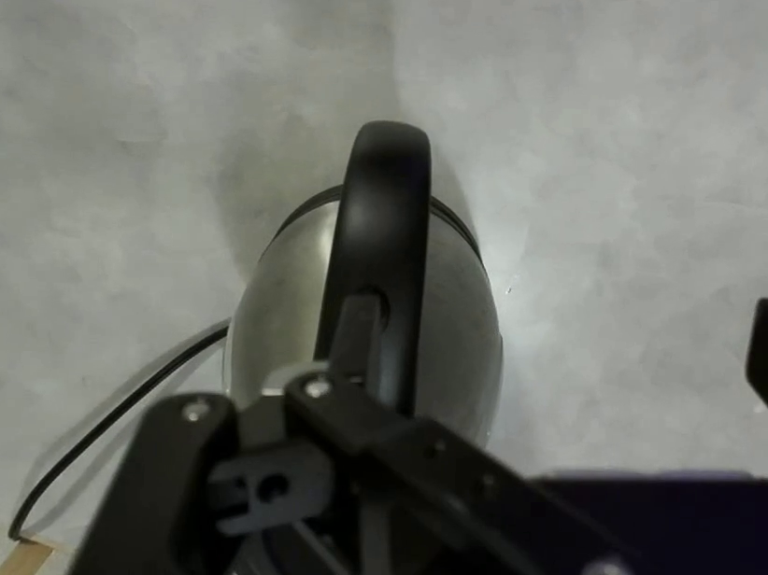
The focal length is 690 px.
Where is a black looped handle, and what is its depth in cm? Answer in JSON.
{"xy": [380, 237], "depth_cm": 26.4}
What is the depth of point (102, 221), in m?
0.480
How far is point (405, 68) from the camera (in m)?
0.452
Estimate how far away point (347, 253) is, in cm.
26.4
